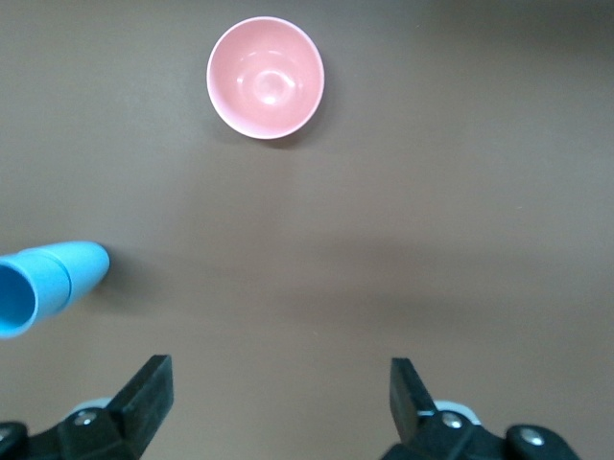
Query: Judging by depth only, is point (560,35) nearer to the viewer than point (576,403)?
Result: yes
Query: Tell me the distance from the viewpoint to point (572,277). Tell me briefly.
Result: 53.1 cm.
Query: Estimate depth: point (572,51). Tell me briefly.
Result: It's 47.9 cm away.
